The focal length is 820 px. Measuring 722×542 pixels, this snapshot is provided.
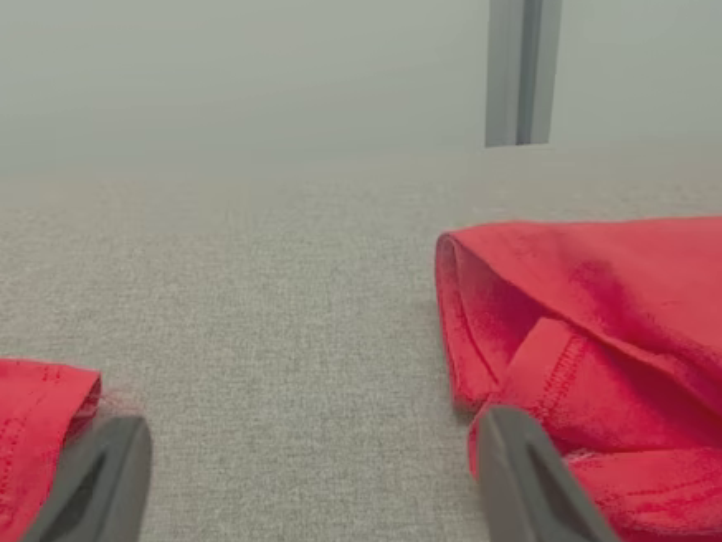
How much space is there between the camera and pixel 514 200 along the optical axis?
0.433m

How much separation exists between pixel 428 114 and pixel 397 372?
0.560 metres

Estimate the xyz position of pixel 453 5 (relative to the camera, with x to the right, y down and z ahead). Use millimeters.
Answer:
(81, -240, 781)

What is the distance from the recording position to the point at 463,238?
0.298 metres

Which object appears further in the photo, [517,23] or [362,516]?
[517,23]

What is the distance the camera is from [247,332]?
319mm

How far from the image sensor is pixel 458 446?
0.862 feet

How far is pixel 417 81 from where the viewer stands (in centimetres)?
80.7

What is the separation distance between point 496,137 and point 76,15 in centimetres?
41.4

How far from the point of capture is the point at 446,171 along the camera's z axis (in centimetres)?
48.0

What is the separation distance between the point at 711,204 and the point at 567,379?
23.5 cm

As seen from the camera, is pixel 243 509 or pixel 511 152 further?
pixel 511 152

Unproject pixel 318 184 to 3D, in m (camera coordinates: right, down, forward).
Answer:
(-0.025, -0.048, 0.464)

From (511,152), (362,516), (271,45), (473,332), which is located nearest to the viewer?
(362,516)

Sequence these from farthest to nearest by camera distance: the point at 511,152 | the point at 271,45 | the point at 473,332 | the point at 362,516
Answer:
the point at 271,45 > the point at 511,152 > the point at 473,332 > the point at 362,516

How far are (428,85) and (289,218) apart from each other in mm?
432

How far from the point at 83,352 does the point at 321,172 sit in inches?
8.29

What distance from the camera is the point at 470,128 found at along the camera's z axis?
2.719 feet

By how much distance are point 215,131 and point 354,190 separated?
39.9 centimetres

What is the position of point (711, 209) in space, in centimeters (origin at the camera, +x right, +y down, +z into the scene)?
(17.3, -3.0, 42.3)

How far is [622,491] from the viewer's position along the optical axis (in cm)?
21.1

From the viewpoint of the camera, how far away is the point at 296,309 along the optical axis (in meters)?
0.335
